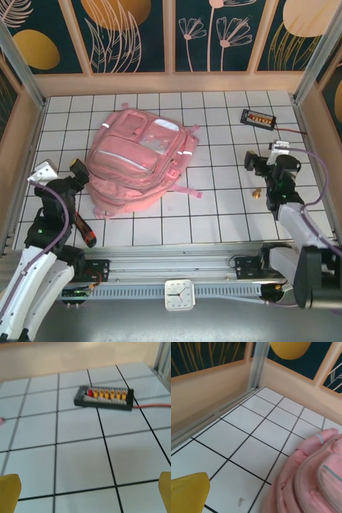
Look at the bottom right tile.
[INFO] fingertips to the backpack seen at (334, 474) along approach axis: 13.6 cm.
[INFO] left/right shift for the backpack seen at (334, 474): 11.0 cm right.
